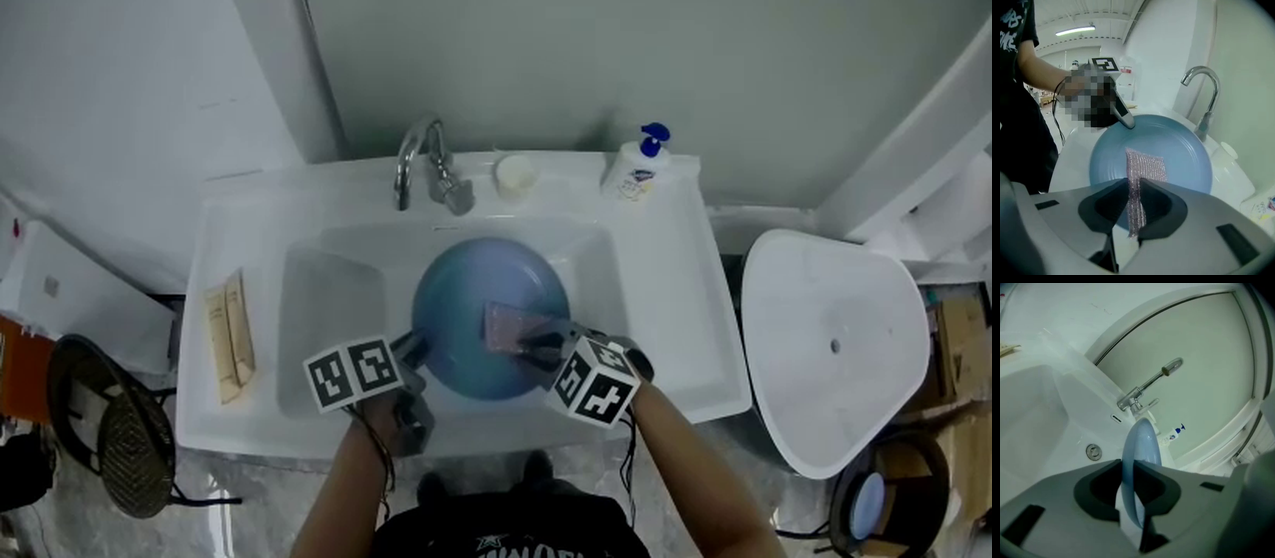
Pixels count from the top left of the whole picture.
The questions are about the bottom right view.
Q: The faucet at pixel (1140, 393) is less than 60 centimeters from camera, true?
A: Yes.
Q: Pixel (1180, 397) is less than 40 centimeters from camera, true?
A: No.
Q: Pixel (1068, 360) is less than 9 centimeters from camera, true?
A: No.
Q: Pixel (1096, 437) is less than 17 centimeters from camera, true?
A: No.
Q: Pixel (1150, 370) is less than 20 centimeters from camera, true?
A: No.
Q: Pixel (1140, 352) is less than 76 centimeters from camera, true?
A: Yes.
